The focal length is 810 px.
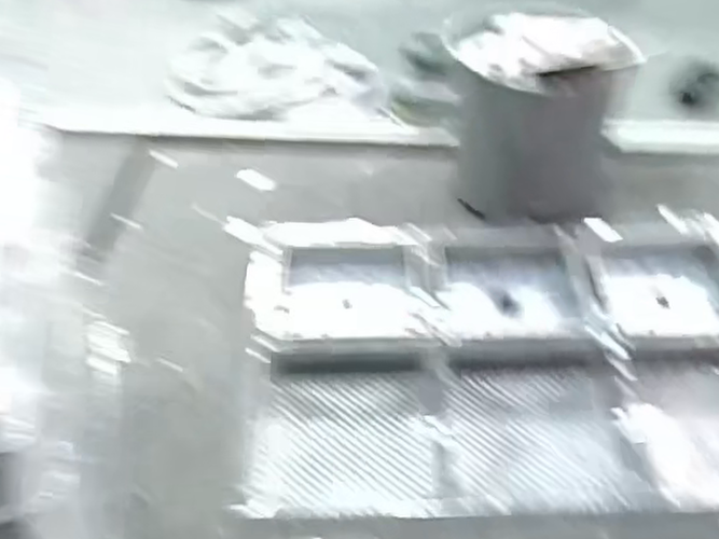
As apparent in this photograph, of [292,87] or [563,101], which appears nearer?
[563,101]

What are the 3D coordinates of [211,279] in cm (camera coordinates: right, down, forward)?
(-14.3, 1.0, 79.7)

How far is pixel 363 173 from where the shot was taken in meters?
0.94

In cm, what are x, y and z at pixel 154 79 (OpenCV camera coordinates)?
(-26.4, -24.6, 106.4)

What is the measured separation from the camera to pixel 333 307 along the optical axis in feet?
2.42

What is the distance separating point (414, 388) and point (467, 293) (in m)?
0.14

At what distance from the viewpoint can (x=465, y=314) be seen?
0.76 metres

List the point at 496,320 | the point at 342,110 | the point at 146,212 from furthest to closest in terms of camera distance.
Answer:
the point at 342,110 > the point at 146,212 > the point at 496,320

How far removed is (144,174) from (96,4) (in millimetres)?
547

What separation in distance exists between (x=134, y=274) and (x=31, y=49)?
42.6cm

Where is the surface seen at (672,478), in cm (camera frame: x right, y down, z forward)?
(23.7, 15.8, 60.2)

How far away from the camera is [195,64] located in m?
1.09

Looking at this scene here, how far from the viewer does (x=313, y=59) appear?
1058 mm

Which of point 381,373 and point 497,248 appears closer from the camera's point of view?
point 381,373

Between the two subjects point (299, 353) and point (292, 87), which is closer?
point (299, 353)

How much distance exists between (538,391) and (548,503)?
103 millimetres

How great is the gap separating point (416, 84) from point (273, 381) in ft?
1.67

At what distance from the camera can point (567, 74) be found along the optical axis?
77.9 centimetres

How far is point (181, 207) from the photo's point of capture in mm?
886

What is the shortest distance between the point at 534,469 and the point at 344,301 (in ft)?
0.75

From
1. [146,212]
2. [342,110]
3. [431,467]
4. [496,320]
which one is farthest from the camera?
[342,110]

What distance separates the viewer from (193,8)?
4.356ft

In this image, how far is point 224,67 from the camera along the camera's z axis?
1074mm
